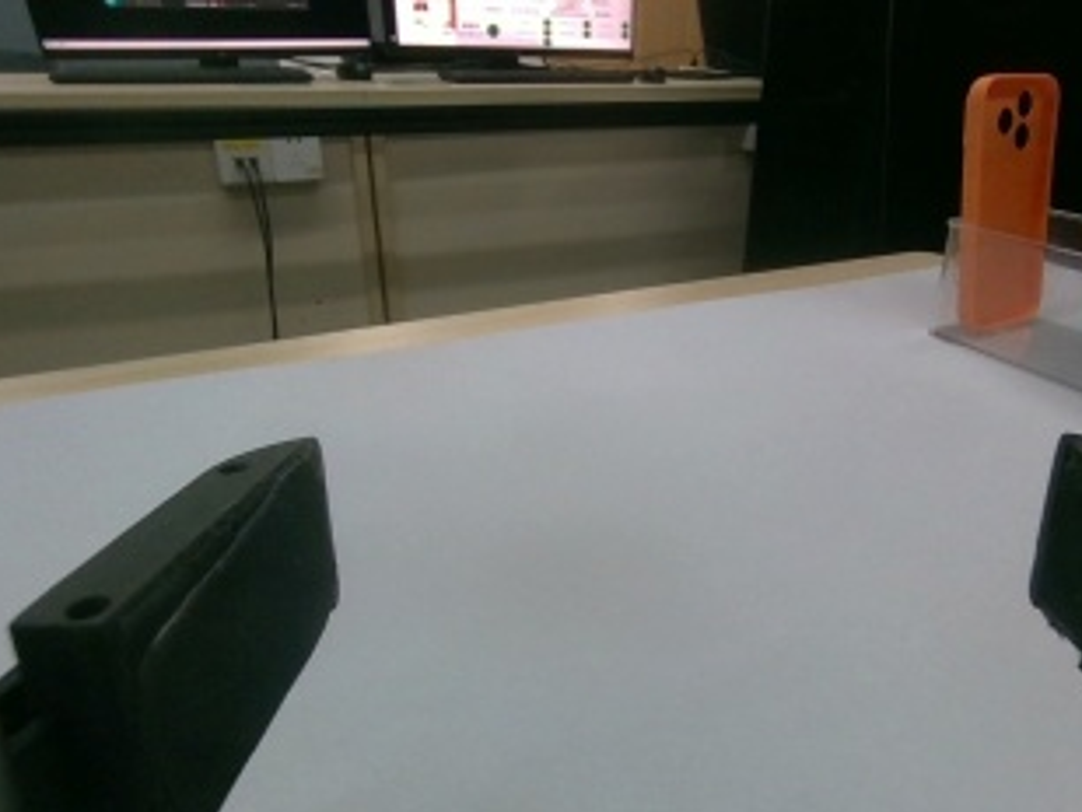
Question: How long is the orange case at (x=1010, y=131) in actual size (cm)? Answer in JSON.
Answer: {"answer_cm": 14.9}

